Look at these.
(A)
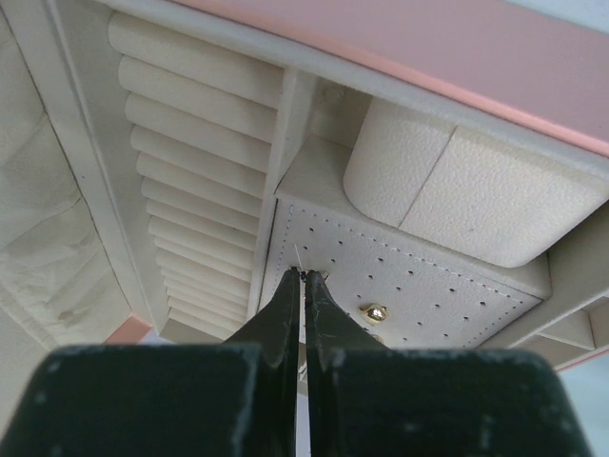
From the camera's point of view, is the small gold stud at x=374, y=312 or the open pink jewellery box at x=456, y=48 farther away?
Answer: the small gold stud
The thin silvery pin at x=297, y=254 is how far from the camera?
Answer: 15.5 centimetres
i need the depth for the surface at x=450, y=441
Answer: 3.0 centimetres
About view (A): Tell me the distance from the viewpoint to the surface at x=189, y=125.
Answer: 13.1 centimetres
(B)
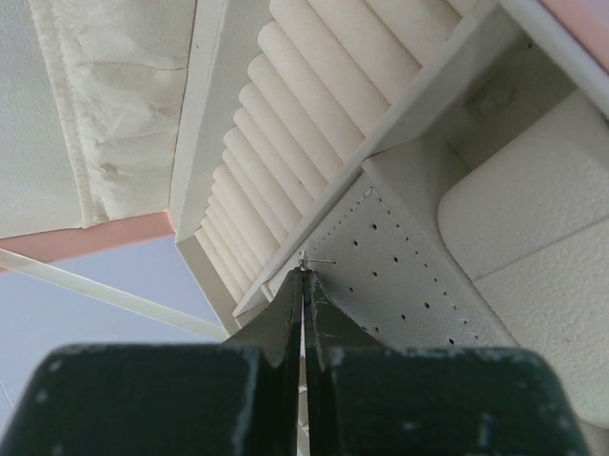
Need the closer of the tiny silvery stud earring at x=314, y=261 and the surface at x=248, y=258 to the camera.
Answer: the tiny silvery stud earring at x=314, y=261
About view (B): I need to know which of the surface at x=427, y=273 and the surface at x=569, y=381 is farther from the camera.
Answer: the surface at x=427, y=273
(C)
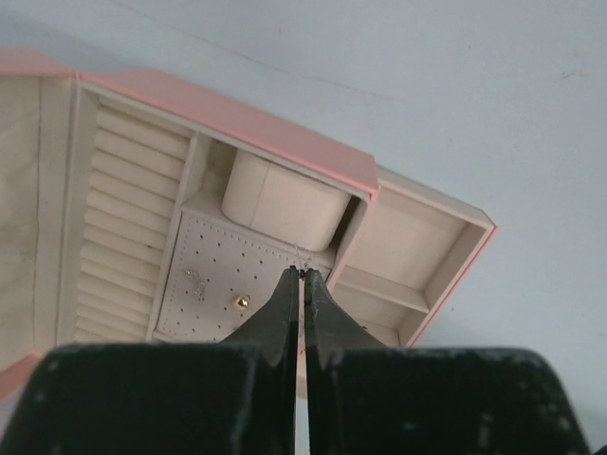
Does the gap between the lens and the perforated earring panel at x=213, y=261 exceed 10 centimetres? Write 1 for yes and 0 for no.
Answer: 1
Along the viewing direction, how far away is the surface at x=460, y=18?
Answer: 22.7 centimetres
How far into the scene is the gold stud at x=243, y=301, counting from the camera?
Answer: 24.4 centimetres
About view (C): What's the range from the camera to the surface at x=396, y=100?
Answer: 25.1 centimetres
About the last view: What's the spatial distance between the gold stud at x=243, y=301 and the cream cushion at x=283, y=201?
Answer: 7.8 centimetres
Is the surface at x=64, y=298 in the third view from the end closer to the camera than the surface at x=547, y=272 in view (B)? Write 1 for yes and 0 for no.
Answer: 0
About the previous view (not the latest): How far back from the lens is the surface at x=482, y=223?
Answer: 8.7 centimetres
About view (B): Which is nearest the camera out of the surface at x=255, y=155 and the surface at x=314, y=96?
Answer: the surface at x=314, y=96
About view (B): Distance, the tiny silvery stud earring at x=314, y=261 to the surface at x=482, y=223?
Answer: 7.3 centimetres
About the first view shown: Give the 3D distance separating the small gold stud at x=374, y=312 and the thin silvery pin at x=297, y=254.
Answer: 4.3 centimetres
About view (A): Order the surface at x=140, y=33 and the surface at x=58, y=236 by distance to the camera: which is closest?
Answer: the surface at x=140, y=33
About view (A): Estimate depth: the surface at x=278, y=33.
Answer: 8.6 centimetres
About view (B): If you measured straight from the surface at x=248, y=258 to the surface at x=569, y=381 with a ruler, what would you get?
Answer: 15.8 centimetres
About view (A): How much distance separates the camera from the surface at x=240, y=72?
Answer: 10.8 centimetres
